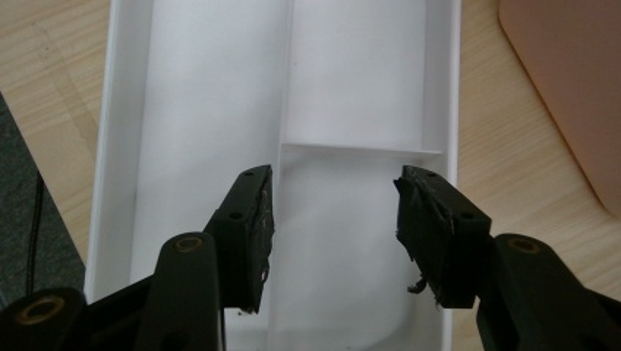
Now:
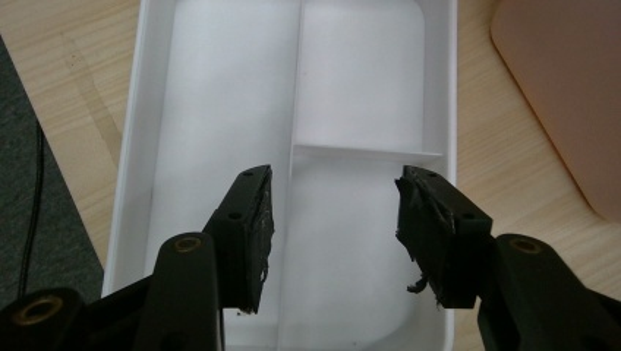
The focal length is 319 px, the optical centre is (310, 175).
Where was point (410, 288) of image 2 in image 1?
[411, 289]
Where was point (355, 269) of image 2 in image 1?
[349, 272]
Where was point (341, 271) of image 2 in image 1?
[335, 273]
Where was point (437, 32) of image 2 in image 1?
[439, 16]
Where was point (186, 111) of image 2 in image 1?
[169, 107]
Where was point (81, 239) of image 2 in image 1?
hidden
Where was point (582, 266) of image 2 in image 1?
[590, 267]
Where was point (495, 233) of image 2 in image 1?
[494, 233]
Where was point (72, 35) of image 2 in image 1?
[44, 25]
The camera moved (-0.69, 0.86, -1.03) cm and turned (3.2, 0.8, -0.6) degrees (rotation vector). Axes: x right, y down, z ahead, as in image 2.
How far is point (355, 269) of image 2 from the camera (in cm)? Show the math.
Match in image 1: (349, 272)
Lens distortion: small
Corrected for the turn = (349, 272) rotated by (-3.2, -0.8, 0.6) degrees = (344, 292)
Parallax in y = 292 - 269 = 23 px
Pixels from centre = 292 - 175 = 117 px
Depth = (focal length × move down - pixels from centre × move ahead) / parallax = (319 × 0.86 - 117 × (-1.03)) / 23 = (274.34 - (-120.51)) / 23 = 394.85 / 23 = 17.2 cm
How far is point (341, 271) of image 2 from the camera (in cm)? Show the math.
Match in image 1: (335, 273)
Lens distortion: small
Corrected for the turn = (335, 273) rotated by (-3.2, -0.8, 0.6) degrees = (330, 293)
Parallax in y = 293 - 271 = 22 px
Pixels from centre = 293 - 175 = 118 px
Depth = (focal length × move down - pixels from centre × move ahead) / parallax = (319 × 0.86 - 118 × (-1.03)) / 22 = (274.34 - (-121.54)) / 22 = 395.88 / 22 = 18.0 cm
